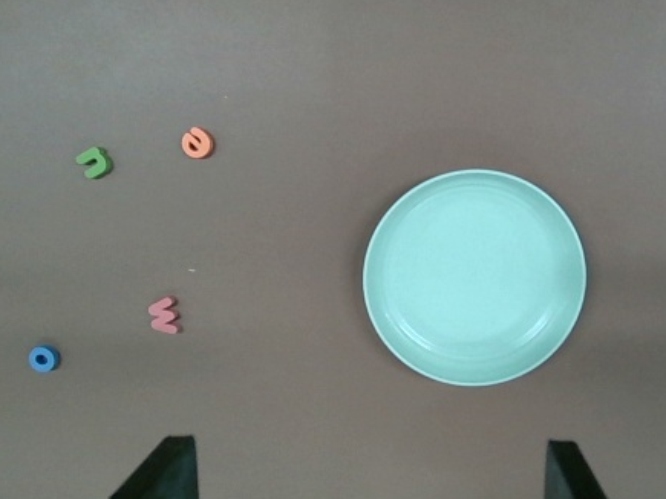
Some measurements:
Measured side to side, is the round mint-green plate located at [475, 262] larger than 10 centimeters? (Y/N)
Y
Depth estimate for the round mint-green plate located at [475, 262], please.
54.5 centimeters
